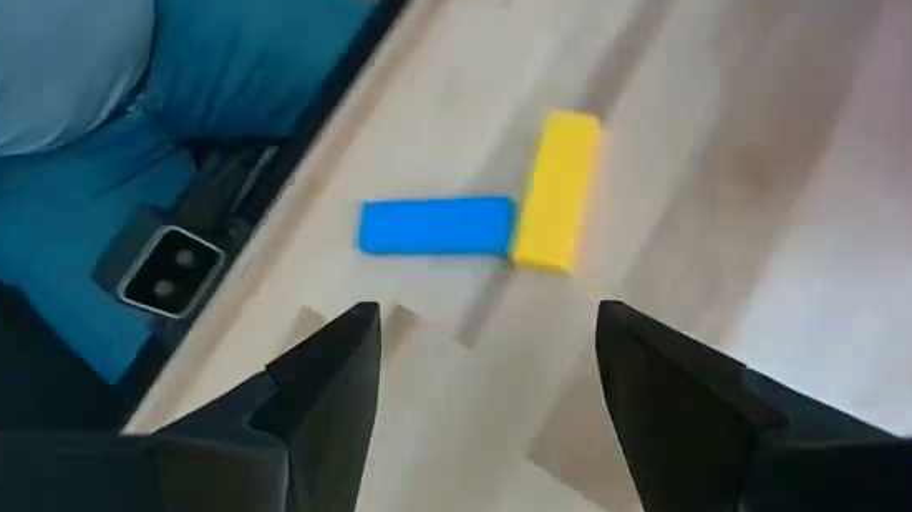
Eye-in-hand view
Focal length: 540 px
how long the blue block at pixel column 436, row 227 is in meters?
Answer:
0.075
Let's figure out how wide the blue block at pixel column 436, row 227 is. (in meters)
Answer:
0.026
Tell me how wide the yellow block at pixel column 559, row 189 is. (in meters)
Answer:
0.030
